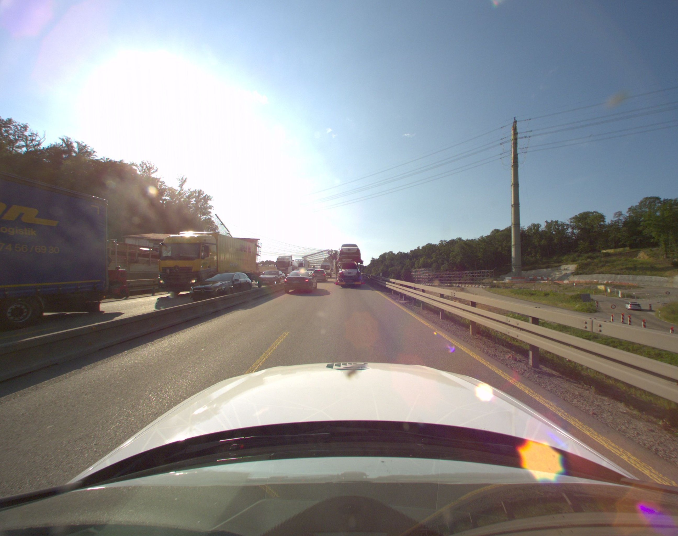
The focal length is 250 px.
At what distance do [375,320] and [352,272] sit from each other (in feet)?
43.8

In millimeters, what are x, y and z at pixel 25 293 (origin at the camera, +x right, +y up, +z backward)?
(-8558, -714, -6827)

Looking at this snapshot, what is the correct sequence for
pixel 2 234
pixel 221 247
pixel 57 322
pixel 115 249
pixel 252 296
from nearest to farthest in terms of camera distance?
pixel 2 234 < pixel 57 322 < pixel 115 249 < pixel 252 296 < pixel 221 247

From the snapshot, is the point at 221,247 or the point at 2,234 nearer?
the point at 2,234

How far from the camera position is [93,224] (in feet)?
28.6

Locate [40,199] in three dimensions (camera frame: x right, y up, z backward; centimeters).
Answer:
(-859, 187, -719)

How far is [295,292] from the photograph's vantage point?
667 inches

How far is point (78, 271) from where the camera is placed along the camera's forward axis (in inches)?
322

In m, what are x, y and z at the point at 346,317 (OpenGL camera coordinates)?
(0.09, -1.60, -8.10)

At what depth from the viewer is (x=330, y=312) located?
29.2ft

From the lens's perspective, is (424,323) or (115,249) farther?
(115,249)

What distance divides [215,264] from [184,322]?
10.00m

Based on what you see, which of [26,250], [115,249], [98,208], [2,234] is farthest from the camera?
[115,249]

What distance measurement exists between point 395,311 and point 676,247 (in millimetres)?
62003

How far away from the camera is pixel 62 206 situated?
7.74 meters

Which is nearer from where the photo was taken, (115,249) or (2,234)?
(2,234)

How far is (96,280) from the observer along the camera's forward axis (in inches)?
341

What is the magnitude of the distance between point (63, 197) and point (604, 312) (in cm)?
6940

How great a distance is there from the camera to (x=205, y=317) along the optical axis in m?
8.31

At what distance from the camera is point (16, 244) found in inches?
262

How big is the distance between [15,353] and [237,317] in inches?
185

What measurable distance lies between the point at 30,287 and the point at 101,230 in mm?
2750

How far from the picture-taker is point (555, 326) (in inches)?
1420
